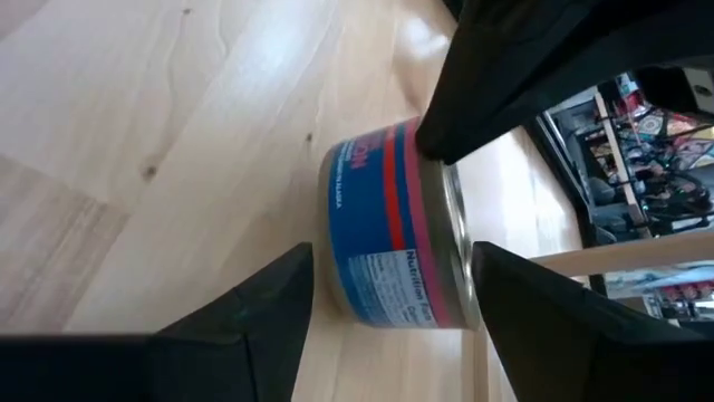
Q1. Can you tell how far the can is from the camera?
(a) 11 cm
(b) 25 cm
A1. a

